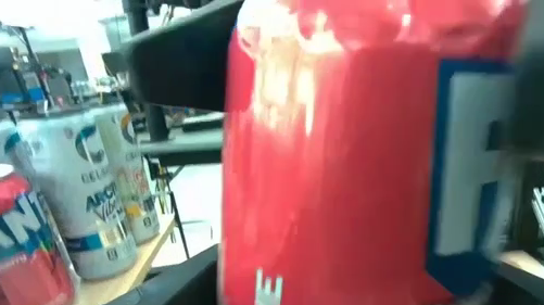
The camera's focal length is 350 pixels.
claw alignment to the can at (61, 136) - 213 mm left / 6 mm up
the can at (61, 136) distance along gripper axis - 187 mm
